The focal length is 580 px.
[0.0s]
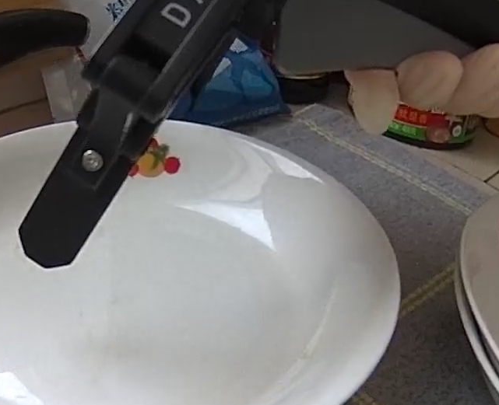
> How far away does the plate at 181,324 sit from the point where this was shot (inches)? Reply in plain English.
The depth is 6.8 in.
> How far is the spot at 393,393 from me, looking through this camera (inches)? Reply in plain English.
Roughly 7.6 in.
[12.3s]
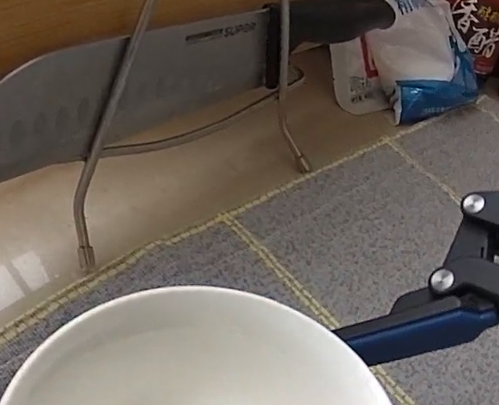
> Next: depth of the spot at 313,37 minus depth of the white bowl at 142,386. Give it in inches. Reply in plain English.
It's 5.3 in farther away.
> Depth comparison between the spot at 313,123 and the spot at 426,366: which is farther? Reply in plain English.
That would be the spot at 313,123.
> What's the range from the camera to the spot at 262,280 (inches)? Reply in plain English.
Looks like 10.2 in.
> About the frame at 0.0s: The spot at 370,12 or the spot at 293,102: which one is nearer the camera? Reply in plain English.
It's the spot at 370,12.
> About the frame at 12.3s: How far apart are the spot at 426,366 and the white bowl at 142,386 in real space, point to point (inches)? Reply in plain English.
It comes to 5.5 in.
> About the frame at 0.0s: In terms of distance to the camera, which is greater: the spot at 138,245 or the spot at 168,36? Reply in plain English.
That's the spot at 138,245.
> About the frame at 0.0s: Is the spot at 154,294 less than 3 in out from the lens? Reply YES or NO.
NO
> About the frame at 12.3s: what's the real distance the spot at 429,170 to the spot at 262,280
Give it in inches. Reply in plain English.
Best guess: 6.5 in.
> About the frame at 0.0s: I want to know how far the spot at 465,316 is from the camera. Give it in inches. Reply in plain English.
It's about 7.1 in away.
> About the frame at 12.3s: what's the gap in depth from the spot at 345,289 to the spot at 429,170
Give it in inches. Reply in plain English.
About 3.8 in.
